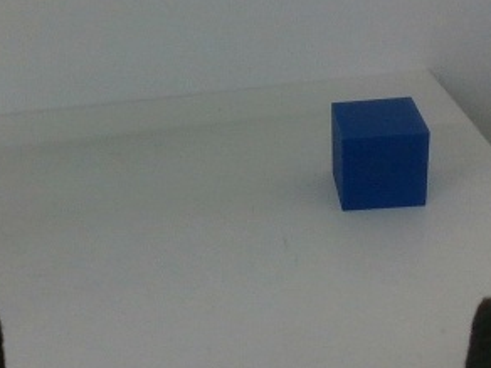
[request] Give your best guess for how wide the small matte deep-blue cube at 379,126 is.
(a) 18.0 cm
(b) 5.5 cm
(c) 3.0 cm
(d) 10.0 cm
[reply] (b) 5.5 cm
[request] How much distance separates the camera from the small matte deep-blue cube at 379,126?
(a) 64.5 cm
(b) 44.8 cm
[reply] (b) 44.8 cm
